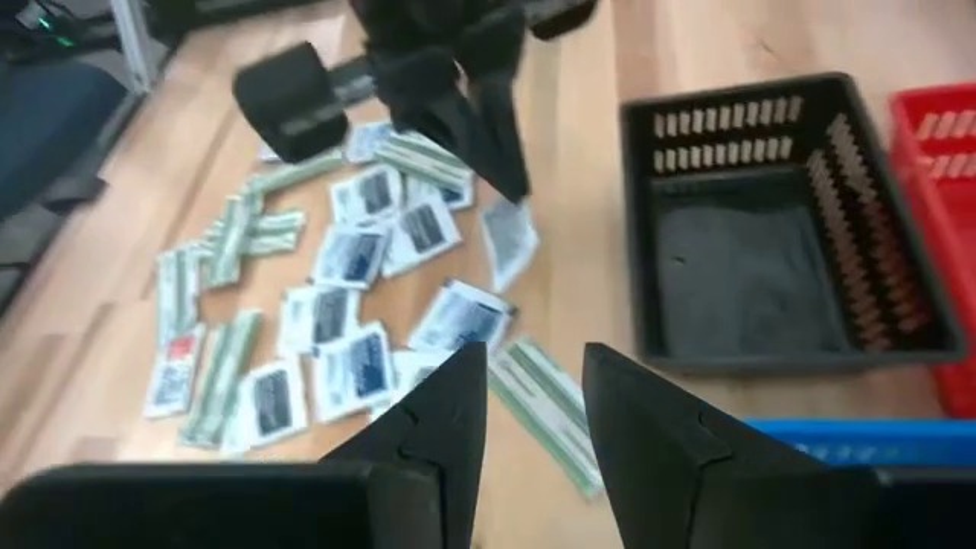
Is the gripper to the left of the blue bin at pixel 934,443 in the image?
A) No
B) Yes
B)
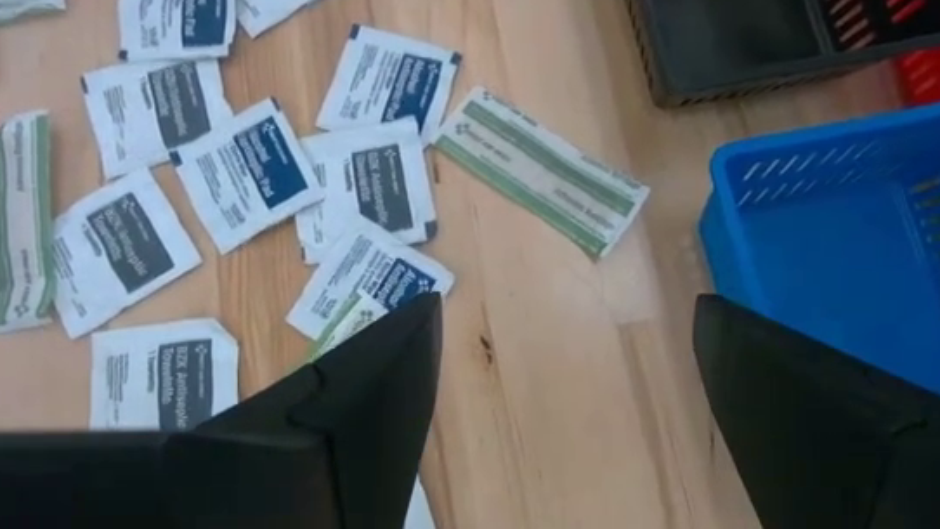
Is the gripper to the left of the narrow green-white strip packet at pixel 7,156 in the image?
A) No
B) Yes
A)
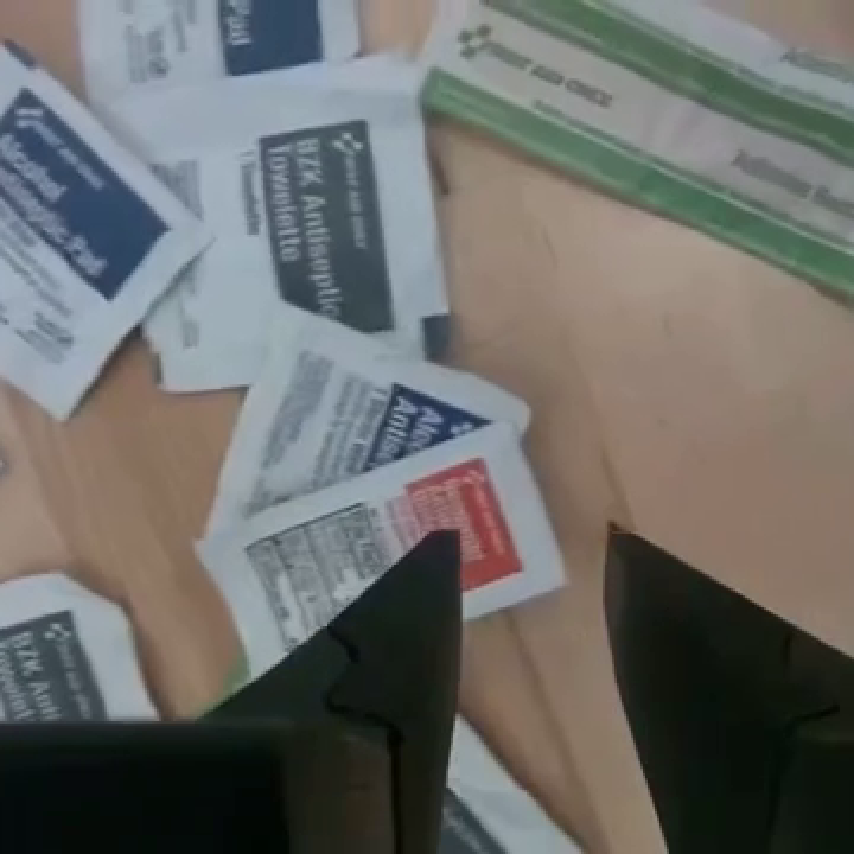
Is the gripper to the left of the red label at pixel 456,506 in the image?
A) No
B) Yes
A)
